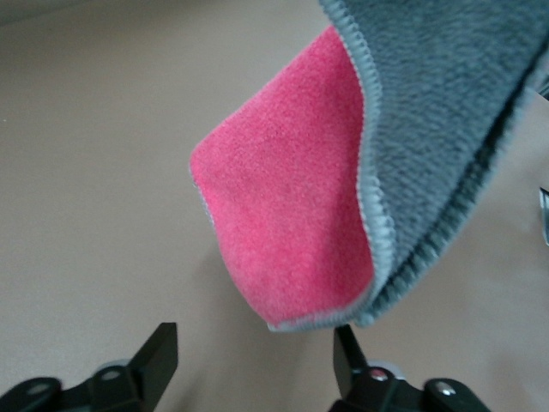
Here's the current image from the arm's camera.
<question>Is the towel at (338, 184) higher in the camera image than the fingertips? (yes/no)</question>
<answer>yes</answer>
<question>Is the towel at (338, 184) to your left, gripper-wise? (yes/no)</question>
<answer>no</answer>
